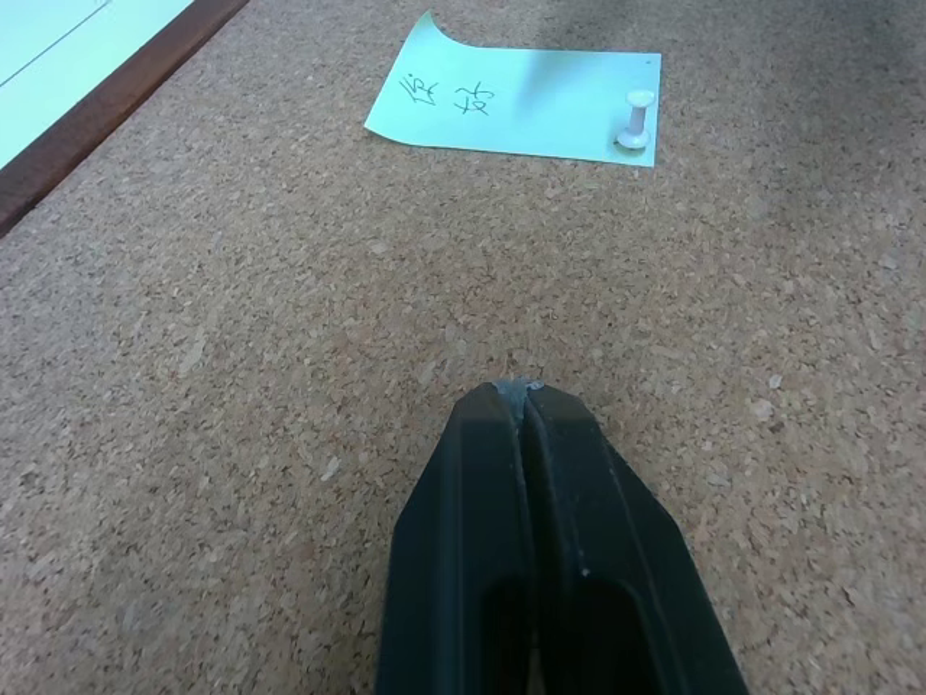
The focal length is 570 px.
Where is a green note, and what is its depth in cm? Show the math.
Location: (452, 94)
Edge pixels: (390, 73), (656, 121)
Apparent size = sqrt((656 - 390)^2 + (121 - 73)^2) = 270 px
Actual size ≈ 8.0 cm
Distance = focal length * actual size / apparent size = 570 * 8.0 / 270 = 16.9 cm
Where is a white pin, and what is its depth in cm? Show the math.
Location: (634, 138)
Edge pixels: (632, 148), (640, 90)
Apparent size = sqrt((640 - 632)^2 + (148 - 90)^2) = 59 px
Actual size ≈ 1.4 cm
Distance = focal length * actual size / apparent size = 570 * 1.4 / 59 = 13.5 cm
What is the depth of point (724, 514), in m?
0.09
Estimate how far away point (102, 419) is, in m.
0.11
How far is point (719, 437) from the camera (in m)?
0.10
